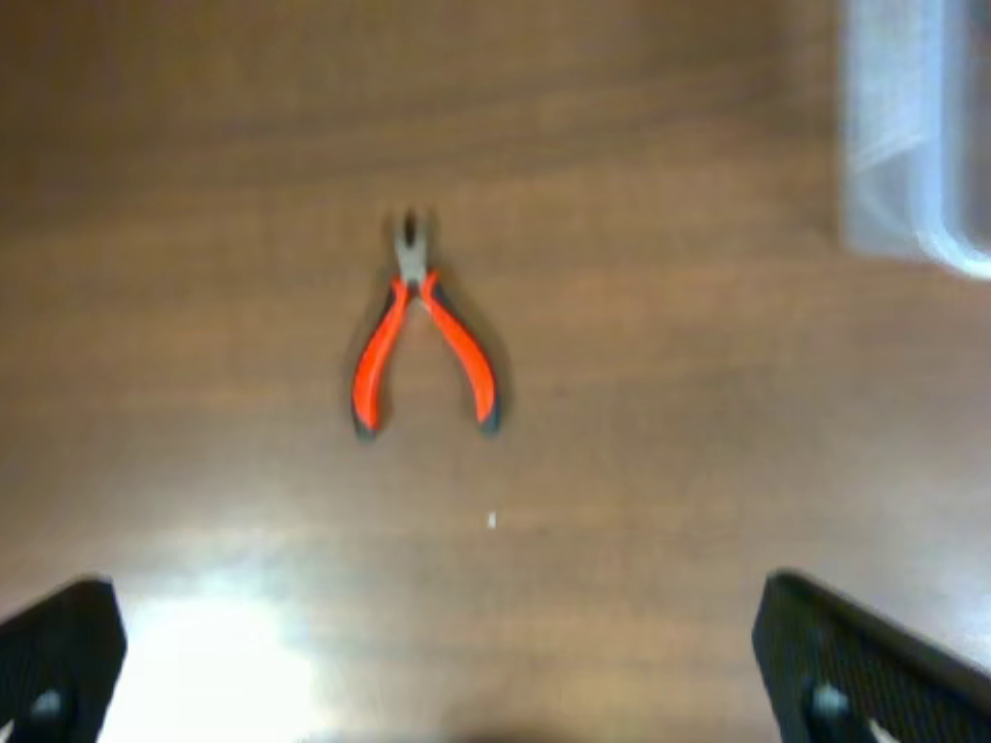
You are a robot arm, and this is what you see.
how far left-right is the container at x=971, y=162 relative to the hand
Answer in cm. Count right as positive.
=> 22.6
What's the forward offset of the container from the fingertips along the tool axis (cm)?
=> 22.6
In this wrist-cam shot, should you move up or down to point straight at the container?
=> up
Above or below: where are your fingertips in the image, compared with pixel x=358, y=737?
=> above
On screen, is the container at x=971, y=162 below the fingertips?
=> no
